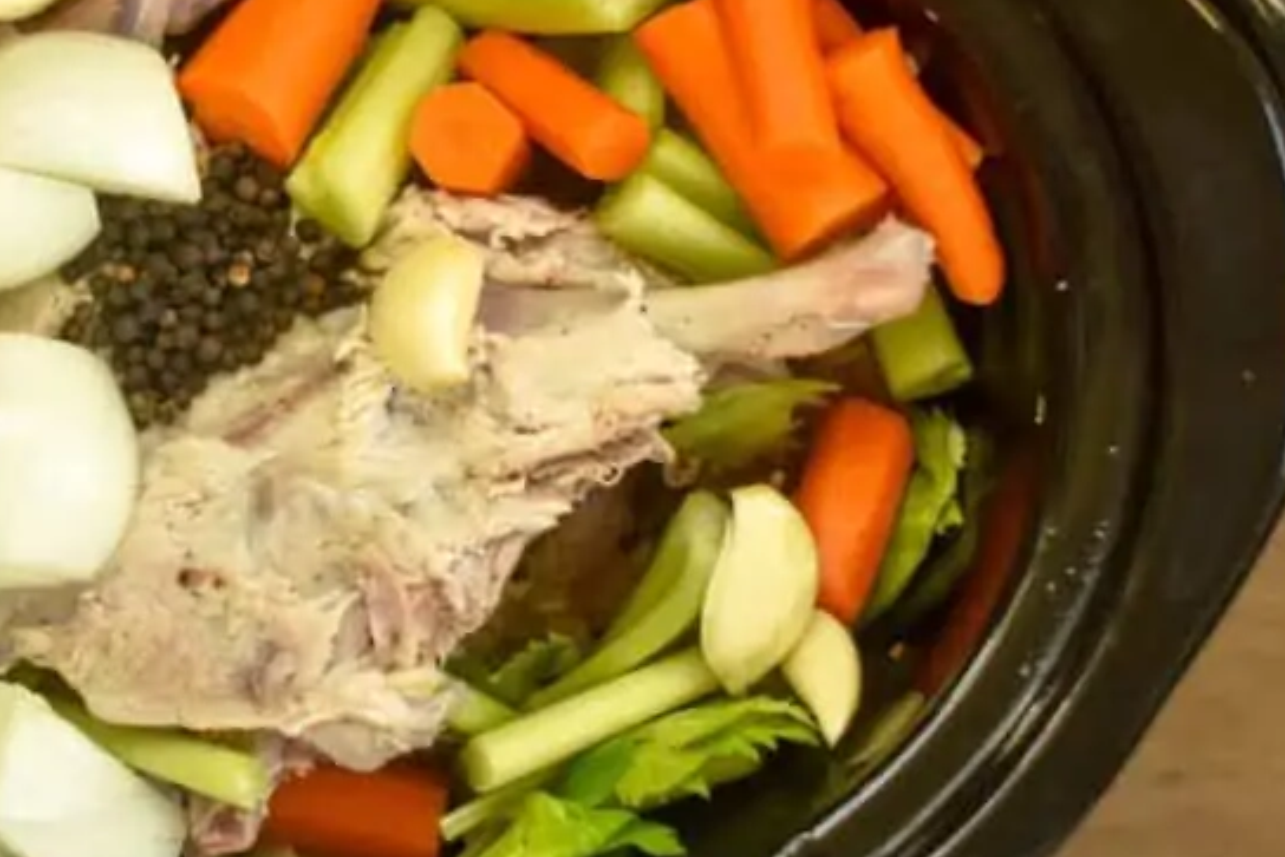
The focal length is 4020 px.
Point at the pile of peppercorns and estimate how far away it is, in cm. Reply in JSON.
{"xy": [204, 282], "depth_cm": 75.4}
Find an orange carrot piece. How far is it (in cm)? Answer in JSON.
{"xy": [917, 161], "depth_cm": 72.6}
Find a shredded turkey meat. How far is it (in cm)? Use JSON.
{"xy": [407, 482], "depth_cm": 74.1}
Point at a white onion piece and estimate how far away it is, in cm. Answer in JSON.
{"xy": [76, 114], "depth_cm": 73.5}
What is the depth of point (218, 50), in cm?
74.9
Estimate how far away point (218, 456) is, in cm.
74.8
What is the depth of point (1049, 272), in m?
0.716
